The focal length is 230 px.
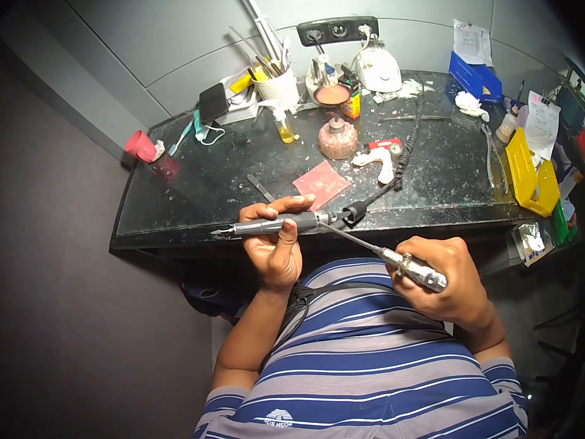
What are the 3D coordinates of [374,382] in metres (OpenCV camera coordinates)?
(0.094, 0.176, 0.187)

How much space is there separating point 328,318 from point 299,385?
0.129 meters

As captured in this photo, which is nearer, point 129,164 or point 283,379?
point 283,379

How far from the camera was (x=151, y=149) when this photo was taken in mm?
560

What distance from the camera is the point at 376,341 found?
0.254 metres

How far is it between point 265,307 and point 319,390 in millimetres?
161

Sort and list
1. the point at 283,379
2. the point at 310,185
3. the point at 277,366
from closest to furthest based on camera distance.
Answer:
the point at 283,379 → the point at 277,366 → the point at 310,185

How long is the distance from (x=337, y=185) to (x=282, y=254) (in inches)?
7.48

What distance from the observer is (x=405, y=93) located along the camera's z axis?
18.20 inches

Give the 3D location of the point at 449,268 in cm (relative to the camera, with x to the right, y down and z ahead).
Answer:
(15.5, 4.5, 17.7)

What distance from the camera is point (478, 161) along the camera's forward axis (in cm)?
35.0

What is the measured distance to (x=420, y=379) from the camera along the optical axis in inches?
6.65

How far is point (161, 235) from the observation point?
47.6 cm

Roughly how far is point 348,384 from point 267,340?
18.8 cm

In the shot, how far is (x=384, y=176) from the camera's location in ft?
1.243

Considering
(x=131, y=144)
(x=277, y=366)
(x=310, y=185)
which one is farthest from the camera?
(x=131, y=144)

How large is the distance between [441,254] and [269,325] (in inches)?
11.07

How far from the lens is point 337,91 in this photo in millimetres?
372

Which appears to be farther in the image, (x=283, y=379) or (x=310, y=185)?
(x=310, y=185)

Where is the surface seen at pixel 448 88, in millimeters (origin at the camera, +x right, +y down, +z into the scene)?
(447, -377, 444)

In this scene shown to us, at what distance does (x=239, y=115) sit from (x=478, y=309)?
61.5 centimetres

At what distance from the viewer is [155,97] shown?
23.23 inches
